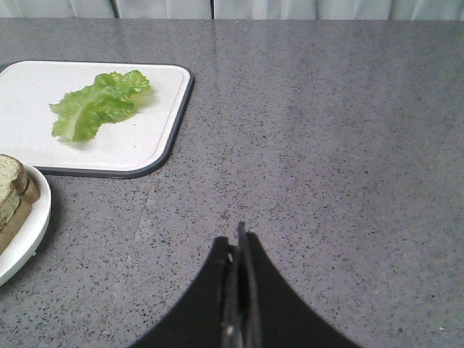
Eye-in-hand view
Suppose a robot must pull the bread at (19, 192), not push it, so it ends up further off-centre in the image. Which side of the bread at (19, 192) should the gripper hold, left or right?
left
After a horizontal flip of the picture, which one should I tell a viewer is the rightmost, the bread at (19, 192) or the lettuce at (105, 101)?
the bread
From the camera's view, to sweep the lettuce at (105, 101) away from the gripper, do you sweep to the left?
yes
